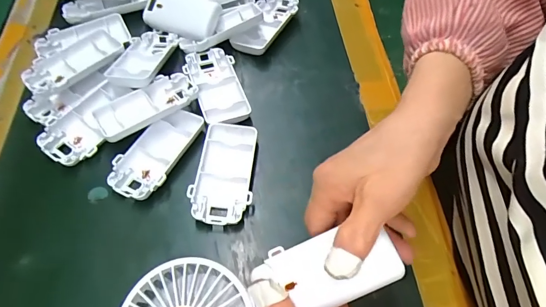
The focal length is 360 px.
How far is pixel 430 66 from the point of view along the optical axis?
23.8 centimetres

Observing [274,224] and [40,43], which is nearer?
[274,224]

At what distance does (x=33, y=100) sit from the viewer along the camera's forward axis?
34.5cm

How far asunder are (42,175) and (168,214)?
0.12 metres

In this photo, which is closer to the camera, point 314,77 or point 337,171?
point 337,171

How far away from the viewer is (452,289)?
0.27 metres

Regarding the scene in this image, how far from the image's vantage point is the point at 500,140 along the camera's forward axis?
20.9 centimetres

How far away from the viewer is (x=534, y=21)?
0.27 m

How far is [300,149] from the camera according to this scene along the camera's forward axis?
33.7 cm

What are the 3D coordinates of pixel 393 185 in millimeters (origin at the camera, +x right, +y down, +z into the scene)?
(68, 18, 203)

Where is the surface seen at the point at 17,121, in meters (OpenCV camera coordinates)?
(-0.243, -0.030, 0.341)

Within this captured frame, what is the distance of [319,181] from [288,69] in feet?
0.63

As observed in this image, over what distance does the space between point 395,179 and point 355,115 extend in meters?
0.16

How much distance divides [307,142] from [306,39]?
0.14 m

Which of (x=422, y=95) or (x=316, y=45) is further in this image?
(x=316, y=45)

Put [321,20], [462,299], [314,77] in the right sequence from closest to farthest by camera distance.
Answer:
1. [462,299]
2. [314,77]
3. [321,20]

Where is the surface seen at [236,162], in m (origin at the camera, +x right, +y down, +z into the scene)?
(-0.033, 0.008, 0.315)

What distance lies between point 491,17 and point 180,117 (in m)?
0.26

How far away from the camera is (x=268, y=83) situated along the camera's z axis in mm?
375

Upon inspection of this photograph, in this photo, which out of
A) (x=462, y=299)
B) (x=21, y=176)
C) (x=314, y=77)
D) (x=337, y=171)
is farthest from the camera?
(x=314, y=77)

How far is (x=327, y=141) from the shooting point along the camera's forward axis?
34.2 centimetres

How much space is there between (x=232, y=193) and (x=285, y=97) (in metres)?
0.12

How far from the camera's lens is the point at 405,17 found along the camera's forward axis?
0.26 m
